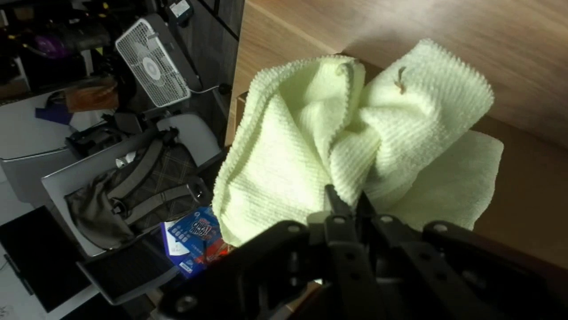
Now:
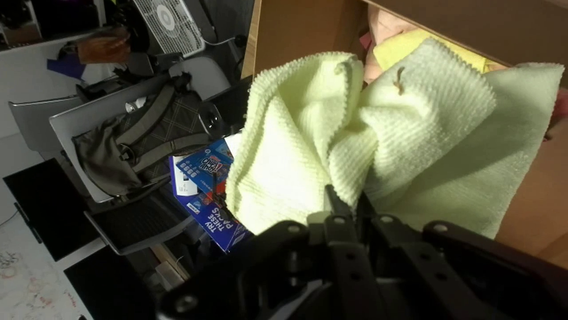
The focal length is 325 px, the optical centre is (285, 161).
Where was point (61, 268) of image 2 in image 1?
[53, 319]
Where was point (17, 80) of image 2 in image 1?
[5, 130]
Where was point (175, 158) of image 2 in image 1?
[166, 224]
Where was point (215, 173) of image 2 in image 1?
[205, 236]
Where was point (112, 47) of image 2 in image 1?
[99, 96]
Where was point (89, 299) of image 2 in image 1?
out of view
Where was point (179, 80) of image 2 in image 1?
[167, 135]
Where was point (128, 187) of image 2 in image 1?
[121, 240]
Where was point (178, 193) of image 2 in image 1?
[171, 253]
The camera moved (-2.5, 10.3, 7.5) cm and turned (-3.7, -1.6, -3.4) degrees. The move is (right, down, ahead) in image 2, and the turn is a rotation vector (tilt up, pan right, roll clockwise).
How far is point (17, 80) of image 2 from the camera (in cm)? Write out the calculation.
Match in image 1: (5, 130)
Lens distortion: small
Corrected for the turn = (5, 130) rotated by (3.7, 1.6, 3.4) degrees = (21, 94)
Parallax in y = 94 − 80 = 14 px
Pixels from centre = 94 − 161 = -67 px
Depth = (focal length × move down − pixels from centre × move ahead) ÷ parallax = (325 × 10.3 − (-67) × 7.5) ÷ 14 = (3347.5 − (-502.5)) ÷ 14 = 3850 ÷ 14 = 275.0 cm
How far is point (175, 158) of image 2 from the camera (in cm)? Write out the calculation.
Match in image 1: (166, 224)
Lens distortion: small
Corrected for the turn = (166, 224) rotated by (3.7, 1.6, 3.4) degrees = (174, 195)
Parallax in y = 195 − 158 = 37 px
Pixels from centre = 195 − 161 = 34 px
Depth = (focal length × move down − pixels from centre × move ahead) ÷ parallax = (325 × 10.3 − 34 × 7.5) ÷ 37 = (3347.5 − 255) ÷ 37 = 3092.5 ÷ 37 = 83.6 cm
